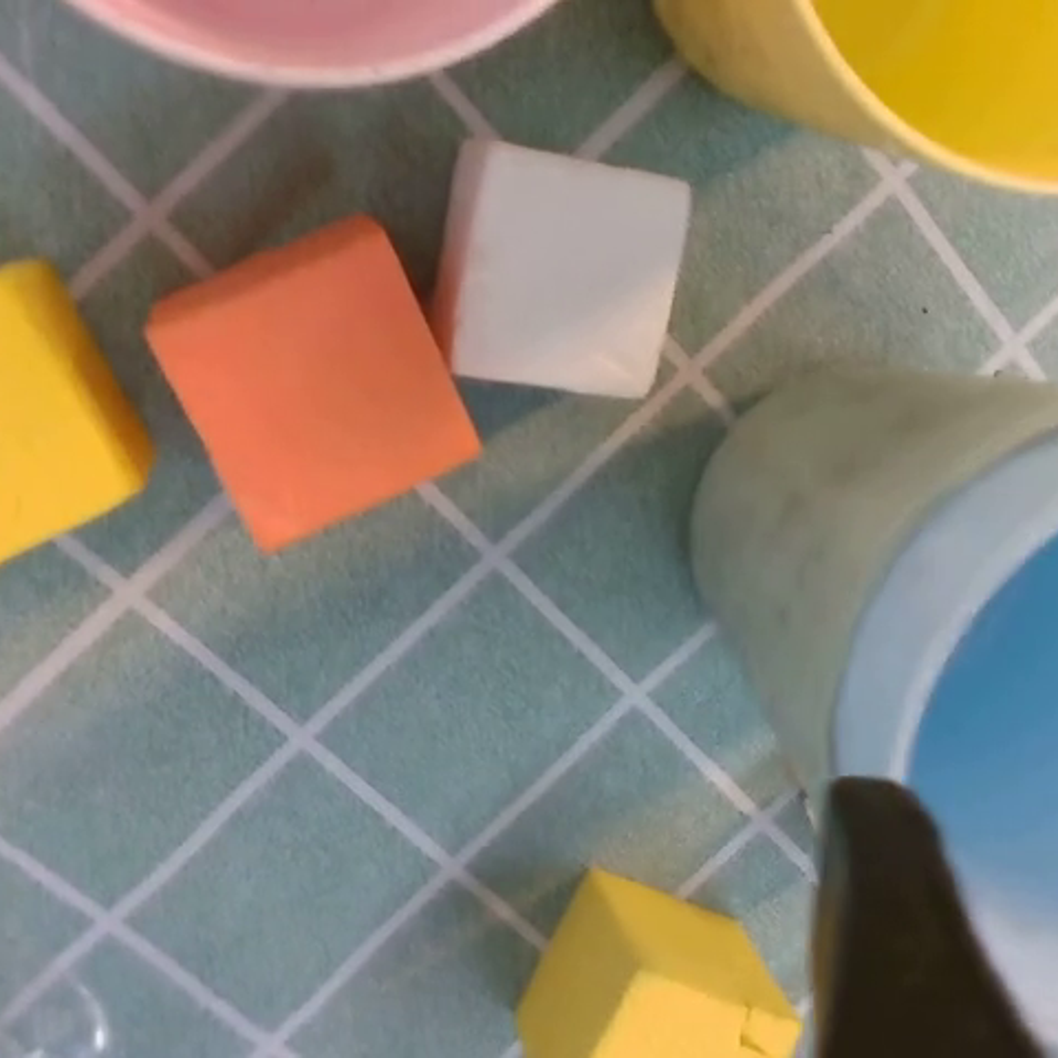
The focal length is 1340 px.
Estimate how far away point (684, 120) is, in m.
0.225
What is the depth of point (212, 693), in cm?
23.5
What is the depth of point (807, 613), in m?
0.177
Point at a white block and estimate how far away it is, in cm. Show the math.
Location: (560, 267)
Opposite edges: (445, 250), (674, 296)
Size in the image = √((674 − 445)² + (296 − 250)²) = 234 px
Real size ≈ 3.5 cm
Depth = focal length × real size / size in the image = 1340 × 3.5 / 234 = 20.0 cm
